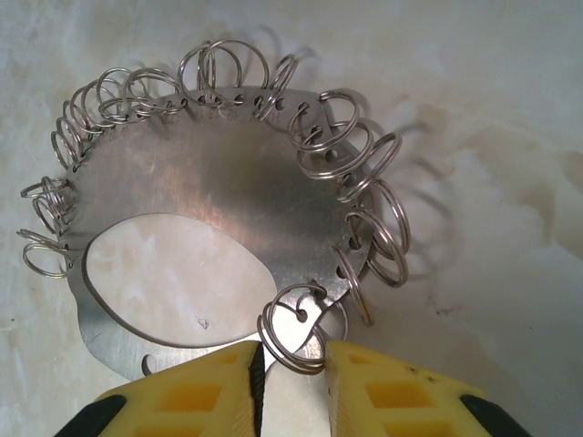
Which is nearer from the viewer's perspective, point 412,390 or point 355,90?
point 412,390

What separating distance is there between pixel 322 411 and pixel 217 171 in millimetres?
89

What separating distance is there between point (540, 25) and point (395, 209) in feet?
0.18

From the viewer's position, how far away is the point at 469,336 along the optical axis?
0.09 meters

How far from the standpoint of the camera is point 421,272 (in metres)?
0.09

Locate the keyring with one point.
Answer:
(209, 209)

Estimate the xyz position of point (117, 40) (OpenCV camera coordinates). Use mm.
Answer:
(-88, -92, 180)

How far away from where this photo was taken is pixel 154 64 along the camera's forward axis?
0.16 meters

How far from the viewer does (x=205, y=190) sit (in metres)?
0.14

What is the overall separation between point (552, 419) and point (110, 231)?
0.17 m

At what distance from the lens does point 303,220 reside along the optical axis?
4.47 inches

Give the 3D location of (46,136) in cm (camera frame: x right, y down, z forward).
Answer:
(-14.6, -5.1, 21.1)

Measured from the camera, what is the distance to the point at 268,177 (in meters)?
0.12

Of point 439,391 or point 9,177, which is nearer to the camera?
point 439,391

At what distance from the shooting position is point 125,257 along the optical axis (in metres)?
0.16

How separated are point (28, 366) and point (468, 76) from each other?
24.6 cm

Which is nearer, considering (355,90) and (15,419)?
(355,90)

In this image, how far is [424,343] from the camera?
0.09 m
